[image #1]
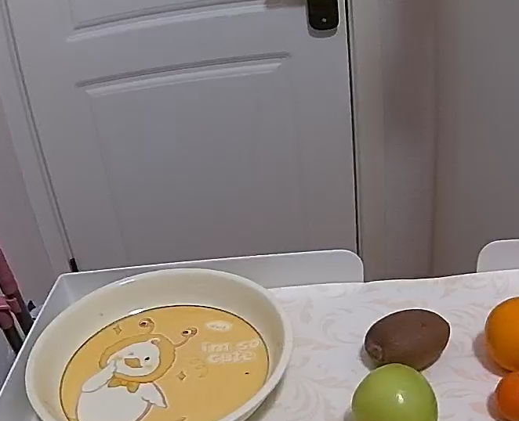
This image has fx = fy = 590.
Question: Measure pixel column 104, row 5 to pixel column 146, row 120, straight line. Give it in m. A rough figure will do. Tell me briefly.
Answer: approx 0.3 meters

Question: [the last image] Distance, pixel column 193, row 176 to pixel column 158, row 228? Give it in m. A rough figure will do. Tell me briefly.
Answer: Somewhere around 0.2 meters.

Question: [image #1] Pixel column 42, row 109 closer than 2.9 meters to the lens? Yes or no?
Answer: yes

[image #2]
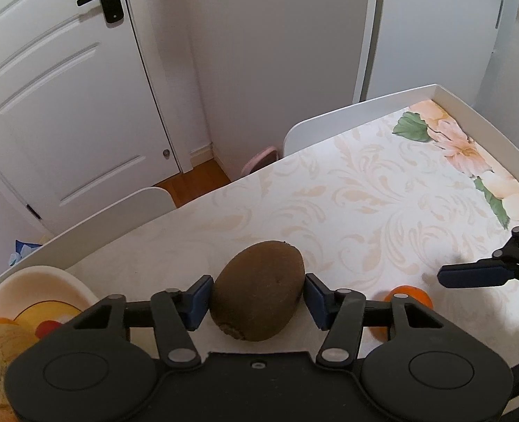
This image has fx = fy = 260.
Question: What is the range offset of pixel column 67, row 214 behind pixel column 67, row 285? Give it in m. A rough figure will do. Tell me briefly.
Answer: Roughly 0.9 meters farther from the camera.

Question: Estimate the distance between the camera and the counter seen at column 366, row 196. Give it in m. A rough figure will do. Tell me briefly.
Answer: Roughly 0.2 meters.

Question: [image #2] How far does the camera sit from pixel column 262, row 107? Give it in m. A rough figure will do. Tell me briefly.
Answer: 0.6 meters or so.

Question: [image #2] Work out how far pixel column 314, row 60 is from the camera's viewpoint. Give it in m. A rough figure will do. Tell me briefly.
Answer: Maybe 0.4 meters.

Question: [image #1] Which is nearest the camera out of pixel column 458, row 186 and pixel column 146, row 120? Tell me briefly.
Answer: Should be pixel column 458, row 186.

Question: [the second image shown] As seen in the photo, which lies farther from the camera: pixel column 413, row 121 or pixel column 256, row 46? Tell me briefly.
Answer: It's pixel column 256, row 46.

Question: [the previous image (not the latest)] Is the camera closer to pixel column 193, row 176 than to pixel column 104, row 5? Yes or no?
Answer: no

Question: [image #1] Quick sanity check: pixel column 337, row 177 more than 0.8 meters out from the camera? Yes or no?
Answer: yes

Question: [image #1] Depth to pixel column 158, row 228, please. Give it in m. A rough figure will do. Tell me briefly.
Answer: About 1.5 meters.

